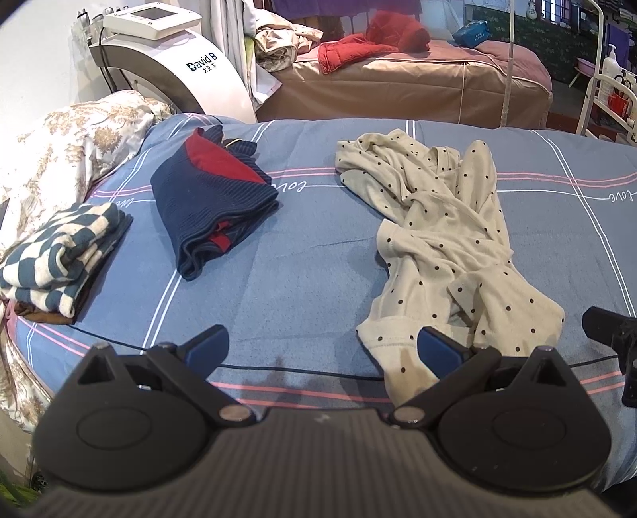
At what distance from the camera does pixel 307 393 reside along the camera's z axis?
0.25 m

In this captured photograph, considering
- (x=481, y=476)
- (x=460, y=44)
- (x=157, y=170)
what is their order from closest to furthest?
(x=481, y=476) → (x=157, y=170) → (x=460, y=44)

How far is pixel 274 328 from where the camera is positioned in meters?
0.30

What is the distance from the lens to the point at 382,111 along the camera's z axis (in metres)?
1.09

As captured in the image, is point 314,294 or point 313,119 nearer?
point 314,294

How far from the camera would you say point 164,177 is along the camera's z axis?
434 millimetres

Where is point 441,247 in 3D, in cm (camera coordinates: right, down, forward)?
(12.9, -1.0, 30.4)

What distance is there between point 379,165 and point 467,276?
0.21 metres

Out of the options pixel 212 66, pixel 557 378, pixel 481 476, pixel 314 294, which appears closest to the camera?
pixel 481 476

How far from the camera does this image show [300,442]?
5.3cm

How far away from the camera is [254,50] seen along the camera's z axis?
96.9 centimetres

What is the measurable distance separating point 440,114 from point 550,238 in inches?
36.52

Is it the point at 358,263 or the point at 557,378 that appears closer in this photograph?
the point at 557,378

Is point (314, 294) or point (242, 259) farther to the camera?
point (242, 259)

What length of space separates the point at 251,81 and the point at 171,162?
790mm

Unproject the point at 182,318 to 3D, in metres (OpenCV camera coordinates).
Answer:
(-0.165, 0.073, 0.316)

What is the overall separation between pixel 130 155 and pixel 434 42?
150.4cm

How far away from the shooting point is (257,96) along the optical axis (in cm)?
106.5

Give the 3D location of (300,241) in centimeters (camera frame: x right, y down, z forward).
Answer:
(-2.8, -2.0, 37.6)

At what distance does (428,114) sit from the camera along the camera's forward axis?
1052mm

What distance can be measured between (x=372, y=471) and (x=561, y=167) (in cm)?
59.3

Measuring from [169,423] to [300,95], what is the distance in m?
1.28

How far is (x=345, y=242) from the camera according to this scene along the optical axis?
0.37 metres
